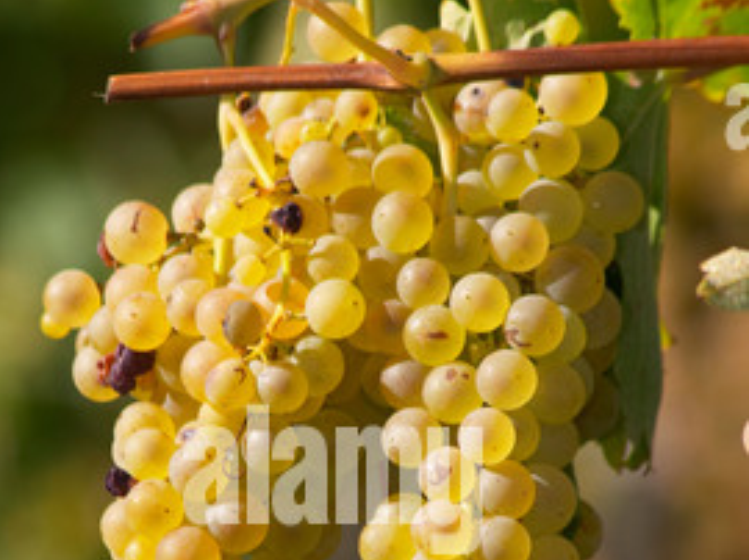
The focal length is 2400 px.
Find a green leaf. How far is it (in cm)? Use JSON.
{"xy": [639, 267], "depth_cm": 54.6}
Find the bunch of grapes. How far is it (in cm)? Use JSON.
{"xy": [459, 528], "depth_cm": 48.2}
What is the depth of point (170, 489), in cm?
50.2
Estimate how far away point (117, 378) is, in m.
0.518
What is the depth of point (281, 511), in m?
0.507
